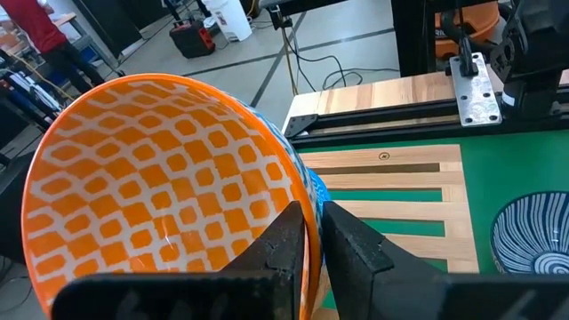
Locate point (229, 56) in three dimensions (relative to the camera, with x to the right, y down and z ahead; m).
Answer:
(-0.694, -1.296, 3.485)

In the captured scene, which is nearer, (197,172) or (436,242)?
(197,172)

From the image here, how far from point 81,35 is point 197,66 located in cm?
219.3

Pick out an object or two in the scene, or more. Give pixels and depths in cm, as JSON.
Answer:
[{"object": "orange bowl", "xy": [160, 178], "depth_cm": 16.7}]

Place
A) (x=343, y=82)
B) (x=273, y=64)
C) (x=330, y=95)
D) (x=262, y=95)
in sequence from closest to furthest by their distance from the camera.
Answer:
(x=330, y=95)
(x=343, y=82)
(x=262, y=95)
(x=273, y=64)

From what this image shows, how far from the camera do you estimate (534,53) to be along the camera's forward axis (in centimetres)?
31.3

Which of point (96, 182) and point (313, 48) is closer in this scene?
point (96, 182)

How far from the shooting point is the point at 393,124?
48.8 centimetres

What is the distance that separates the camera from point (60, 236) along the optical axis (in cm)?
14.6

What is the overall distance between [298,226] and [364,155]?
16.20 inches

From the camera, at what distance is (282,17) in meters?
0.860

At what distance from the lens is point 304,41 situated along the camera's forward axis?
298.2 centimetres

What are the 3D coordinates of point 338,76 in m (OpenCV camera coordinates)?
(0.412, -0.694, 2.313)

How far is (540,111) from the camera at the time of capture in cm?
37.6

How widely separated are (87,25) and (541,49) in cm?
576.9

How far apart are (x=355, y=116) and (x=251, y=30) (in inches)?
145.99

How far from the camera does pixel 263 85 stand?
2687 mm

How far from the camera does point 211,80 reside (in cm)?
322.3
